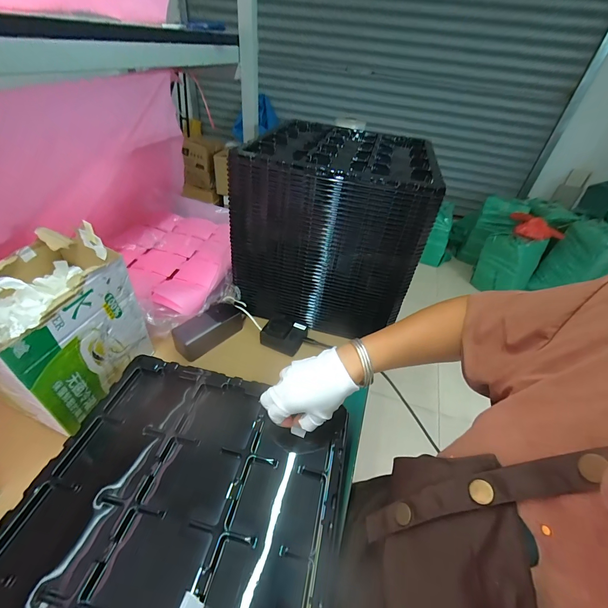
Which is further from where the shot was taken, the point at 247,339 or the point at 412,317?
the point at 247,339

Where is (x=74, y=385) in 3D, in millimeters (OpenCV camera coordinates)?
(-318, 113, 425)

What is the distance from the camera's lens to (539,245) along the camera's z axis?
2183 mm

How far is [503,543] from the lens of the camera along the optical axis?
8.38 inches

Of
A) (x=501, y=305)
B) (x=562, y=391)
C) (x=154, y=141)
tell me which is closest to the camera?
(x=562, y=391)

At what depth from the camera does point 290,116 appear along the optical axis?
799 millimetres

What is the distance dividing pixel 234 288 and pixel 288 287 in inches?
4.54

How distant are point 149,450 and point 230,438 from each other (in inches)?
4.15

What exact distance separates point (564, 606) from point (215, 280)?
62.5 centimetres

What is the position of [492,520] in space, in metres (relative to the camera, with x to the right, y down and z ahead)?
(0.138, 0.159, 0.226)

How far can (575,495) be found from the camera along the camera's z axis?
0.627 ft

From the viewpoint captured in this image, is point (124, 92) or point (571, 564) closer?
point (571, 564)

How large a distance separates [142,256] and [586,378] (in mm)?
764

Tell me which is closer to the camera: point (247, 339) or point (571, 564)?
point (571, 564)

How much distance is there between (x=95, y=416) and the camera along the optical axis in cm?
41.0

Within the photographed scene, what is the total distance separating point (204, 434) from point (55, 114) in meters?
0.62

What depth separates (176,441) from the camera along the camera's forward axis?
400mm

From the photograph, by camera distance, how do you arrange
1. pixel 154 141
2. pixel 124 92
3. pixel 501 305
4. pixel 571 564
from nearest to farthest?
1. pixel 571 564
2. pixel 501 305
3. pixel 124 92
4. pixel 154 141

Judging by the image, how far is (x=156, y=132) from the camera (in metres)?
0.78

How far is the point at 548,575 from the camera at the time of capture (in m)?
0.19

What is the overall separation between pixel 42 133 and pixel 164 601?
74.7 cm

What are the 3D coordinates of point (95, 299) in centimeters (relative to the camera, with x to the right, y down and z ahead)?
(-28.5, -0.6, 41.9)

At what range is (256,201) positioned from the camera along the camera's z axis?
524mm
